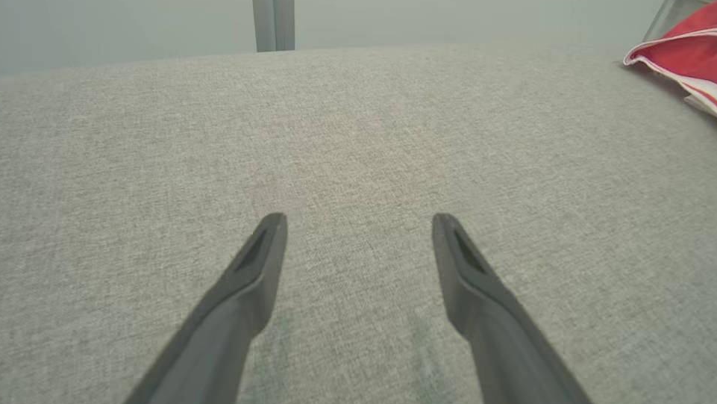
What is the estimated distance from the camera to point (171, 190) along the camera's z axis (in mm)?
165

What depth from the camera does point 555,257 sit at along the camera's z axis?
15.9cm

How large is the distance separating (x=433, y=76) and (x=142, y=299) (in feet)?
0.846

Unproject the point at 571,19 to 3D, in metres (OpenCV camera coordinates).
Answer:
(0.490, -0.418, 0.823)

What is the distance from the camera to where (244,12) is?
0.566m

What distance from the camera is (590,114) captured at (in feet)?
0.877

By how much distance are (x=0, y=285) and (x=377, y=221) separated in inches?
5.72

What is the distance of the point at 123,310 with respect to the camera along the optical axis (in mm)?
121

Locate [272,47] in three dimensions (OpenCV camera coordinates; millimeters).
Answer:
(-147, -269, 622)

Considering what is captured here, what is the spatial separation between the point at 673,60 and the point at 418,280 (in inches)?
15.01

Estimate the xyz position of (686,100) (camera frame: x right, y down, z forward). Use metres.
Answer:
(0.292, -0.090, 0.315)

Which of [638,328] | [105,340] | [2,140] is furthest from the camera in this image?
[2,140]

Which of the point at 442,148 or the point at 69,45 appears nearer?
the point at 442,148

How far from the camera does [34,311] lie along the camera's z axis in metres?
0.117

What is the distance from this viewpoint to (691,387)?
0.126m

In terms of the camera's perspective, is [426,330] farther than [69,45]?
No

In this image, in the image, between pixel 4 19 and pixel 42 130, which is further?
pixel 4 19

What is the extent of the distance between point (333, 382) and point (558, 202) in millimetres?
144

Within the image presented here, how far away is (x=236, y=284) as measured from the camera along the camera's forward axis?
0.078 m

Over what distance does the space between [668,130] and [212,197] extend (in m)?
0.319

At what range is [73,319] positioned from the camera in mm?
116

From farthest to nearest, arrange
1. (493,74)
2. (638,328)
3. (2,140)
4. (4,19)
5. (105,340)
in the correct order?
(4,19)
(493,74)
(2,140)
(638,328)
(105,340)
